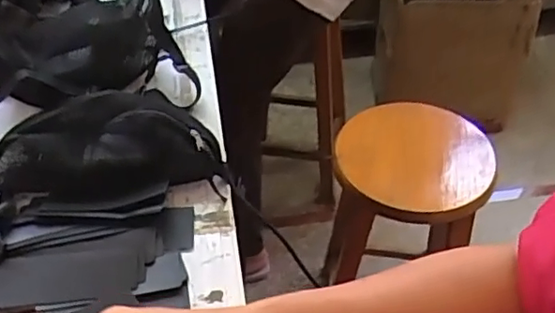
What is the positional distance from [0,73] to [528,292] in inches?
27.73

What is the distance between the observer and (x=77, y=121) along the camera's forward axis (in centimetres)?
71.5

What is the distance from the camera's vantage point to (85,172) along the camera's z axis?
72.5 cm

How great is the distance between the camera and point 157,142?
0.717 m

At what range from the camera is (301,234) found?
5.500 ft

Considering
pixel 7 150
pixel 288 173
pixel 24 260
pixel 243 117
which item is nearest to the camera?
pixel 24 260

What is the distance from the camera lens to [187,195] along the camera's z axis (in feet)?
2.373

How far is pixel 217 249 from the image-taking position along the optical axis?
26.00 inches

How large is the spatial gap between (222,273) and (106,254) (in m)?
0.130

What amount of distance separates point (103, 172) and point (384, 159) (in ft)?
1.880

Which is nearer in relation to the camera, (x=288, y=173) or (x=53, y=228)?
(x=53, y=228)

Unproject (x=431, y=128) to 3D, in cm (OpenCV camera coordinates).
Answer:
(29.2, -5.2, 117.1)

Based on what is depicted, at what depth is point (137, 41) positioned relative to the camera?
0.883 meters

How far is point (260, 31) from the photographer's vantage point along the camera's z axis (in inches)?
53.89

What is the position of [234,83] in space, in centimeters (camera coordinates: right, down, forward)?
(-10.6, -17.7, 148.1)

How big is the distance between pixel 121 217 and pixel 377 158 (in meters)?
0.584

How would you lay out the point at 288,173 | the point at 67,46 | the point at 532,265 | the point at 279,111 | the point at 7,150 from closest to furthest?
the point at 532,265
the point at 7,150
the point at 67,46
the point at 288,173
the point at 279,111

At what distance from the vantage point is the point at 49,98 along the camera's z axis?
0.804 metres

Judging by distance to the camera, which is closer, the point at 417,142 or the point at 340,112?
the point at 417,142

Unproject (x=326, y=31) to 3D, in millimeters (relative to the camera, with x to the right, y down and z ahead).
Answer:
(117, -300, 1474)

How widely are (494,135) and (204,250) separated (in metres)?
1.489

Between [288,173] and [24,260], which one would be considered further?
[288,173]

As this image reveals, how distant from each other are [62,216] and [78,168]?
0.088m
